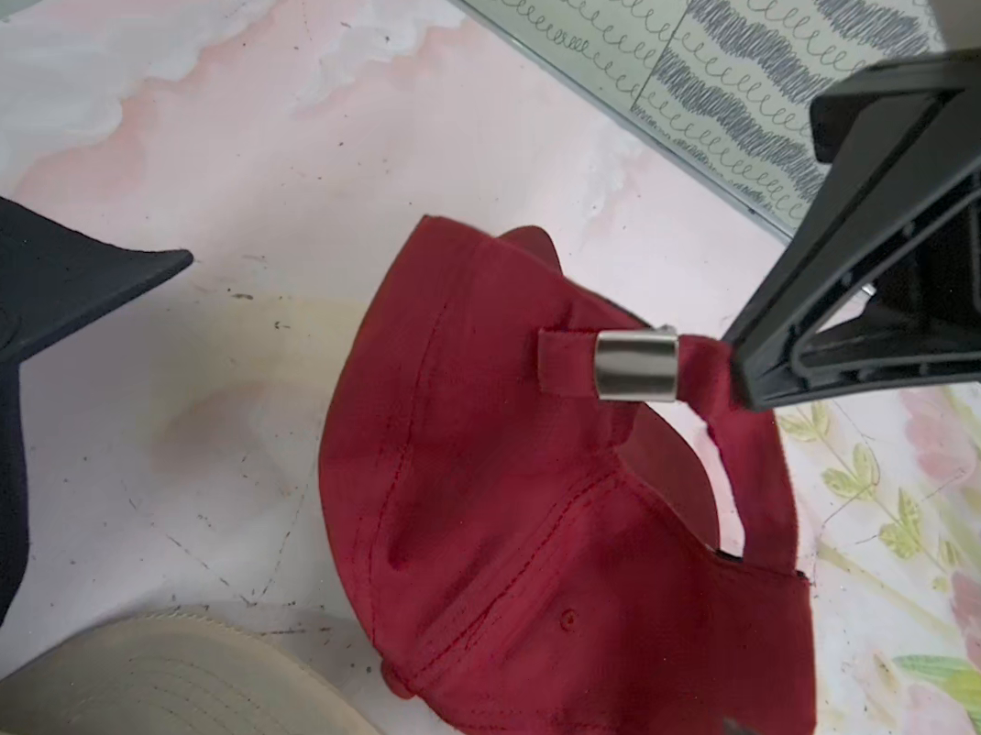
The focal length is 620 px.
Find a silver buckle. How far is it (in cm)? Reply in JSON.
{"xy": [633, 354], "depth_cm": 15.3}
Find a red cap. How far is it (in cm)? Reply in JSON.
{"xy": [553, 602], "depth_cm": 22.2}
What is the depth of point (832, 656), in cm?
35.2
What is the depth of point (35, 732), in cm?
19.8
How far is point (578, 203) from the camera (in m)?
0.44
